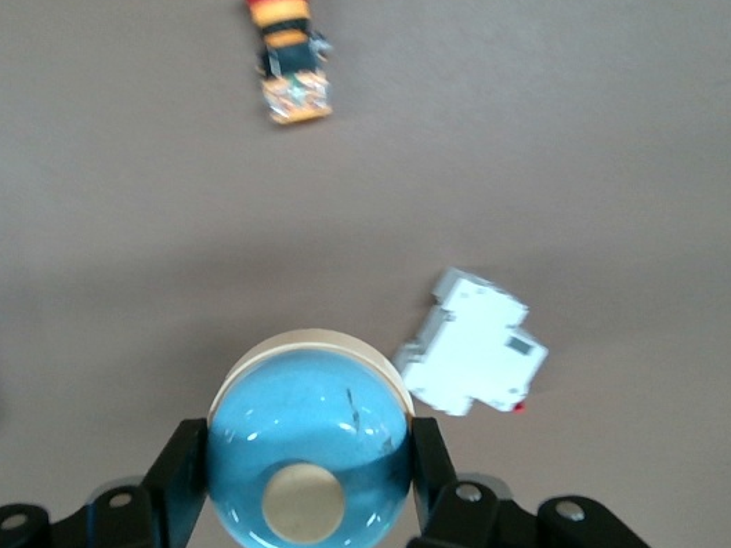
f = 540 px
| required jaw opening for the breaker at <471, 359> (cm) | 7.1 |
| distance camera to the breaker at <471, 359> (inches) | 12.1 |
